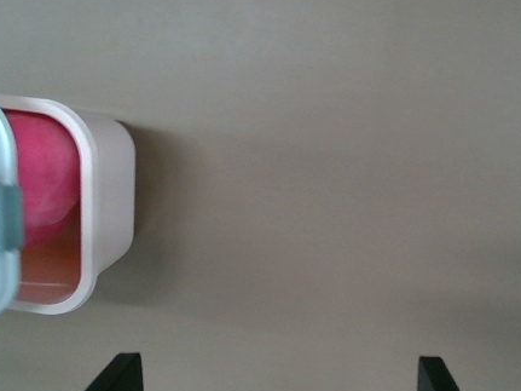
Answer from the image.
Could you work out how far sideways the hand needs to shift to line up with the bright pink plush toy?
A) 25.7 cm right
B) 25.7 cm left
B
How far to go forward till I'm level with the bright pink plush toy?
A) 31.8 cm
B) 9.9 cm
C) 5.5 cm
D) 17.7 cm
A
